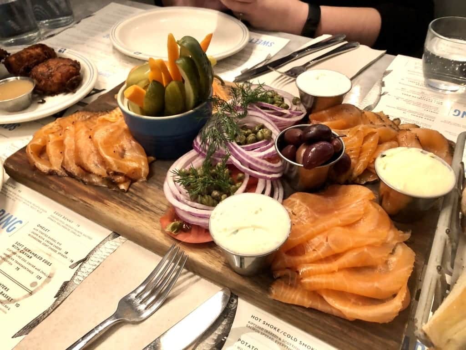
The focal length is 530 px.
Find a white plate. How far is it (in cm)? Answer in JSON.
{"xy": [180, 25], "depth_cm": 85.8}
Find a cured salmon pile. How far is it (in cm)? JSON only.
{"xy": [343, 256], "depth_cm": 47.3}
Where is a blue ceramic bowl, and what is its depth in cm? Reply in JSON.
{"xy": [165, 129], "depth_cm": 56.5}
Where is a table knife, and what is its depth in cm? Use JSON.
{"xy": [290, 57], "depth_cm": 73.6}
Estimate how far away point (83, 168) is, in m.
0.575
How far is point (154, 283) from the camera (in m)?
0.480
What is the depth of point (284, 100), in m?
0.627
